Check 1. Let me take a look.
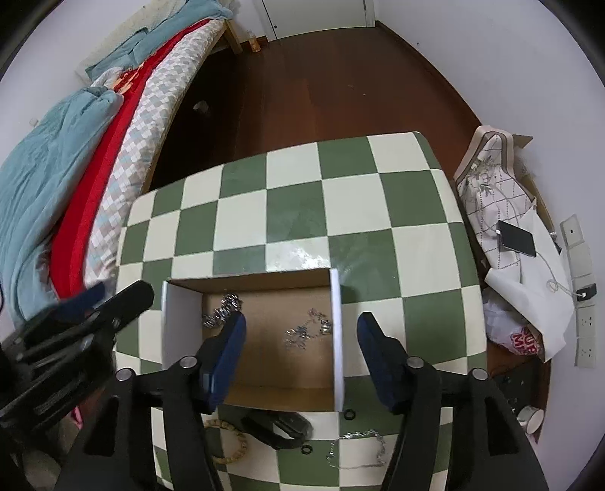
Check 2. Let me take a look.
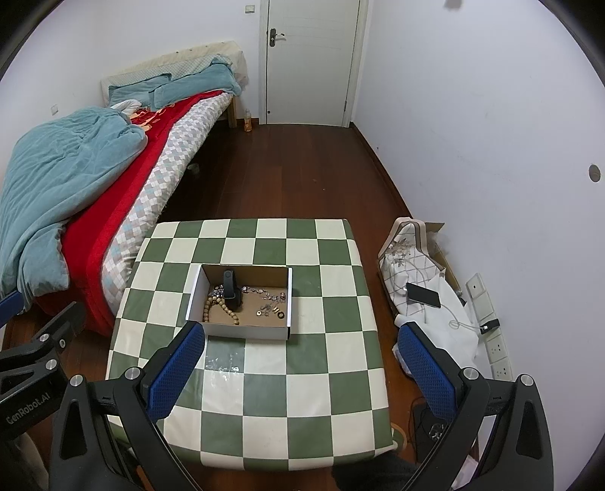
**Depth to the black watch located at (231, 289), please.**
around 410 millimetres

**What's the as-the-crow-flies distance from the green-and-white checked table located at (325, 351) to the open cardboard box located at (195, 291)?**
around 260 millimetres

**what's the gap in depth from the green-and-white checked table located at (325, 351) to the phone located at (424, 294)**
around 351 millimetres

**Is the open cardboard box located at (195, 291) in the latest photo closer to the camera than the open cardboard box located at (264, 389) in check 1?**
no

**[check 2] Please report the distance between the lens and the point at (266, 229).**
around 575 millimetres

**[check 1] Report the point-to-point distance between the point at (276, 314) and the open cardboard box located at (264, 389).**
around 87 millimetres

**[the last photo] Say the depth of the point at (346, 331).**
around 429 millimetres

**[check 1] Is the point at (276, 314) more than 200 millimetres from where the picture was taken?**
yes

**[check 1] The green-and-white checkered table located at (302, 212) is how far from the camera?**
around 281 millimetres

